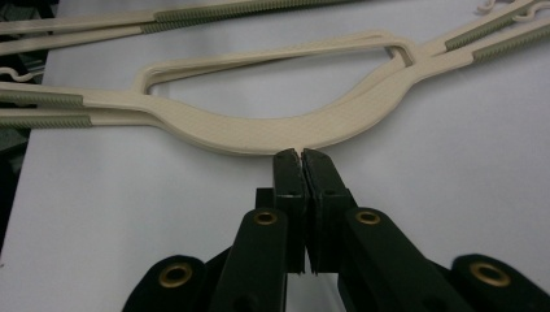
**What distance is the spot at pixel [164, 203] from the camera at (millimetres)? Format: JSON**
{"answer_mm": 126}

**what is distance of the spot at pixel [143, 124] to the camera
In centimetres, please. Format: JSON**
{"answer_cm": 14.7}

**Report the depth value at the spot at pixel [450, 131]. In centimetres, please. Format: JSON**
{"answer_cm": 13.4}

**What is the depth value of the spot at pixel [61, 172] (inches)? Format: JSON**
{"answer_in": 5.4}

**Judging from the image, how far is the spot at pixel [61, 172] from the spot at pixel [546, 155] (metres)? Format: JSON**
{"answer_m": 0.227}

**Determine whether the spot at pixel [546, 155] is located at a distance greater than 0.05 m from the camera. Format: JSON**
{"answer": true}

